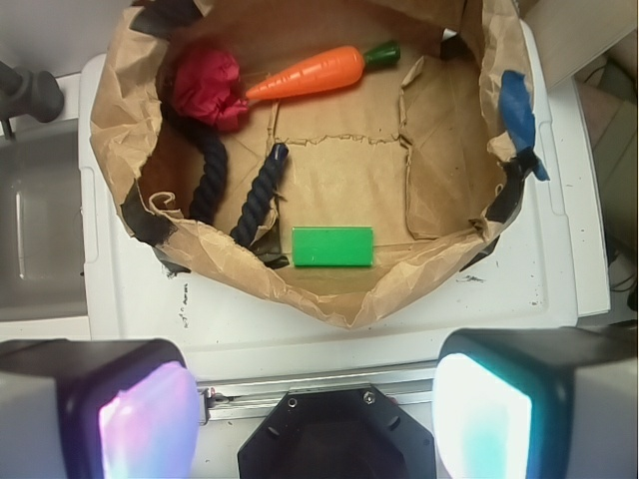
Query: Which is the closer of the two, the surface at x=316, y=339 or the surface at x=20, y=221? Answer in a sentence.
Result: That's the surface at x=316, y=339.
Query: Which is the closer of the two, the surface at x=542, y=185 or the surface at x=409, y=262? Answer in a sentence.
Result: That's the surface at x=409, y=262.
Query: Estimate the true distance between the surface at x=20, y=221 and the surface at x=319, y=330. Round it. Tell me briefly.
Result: Somewhere around 35 cm.
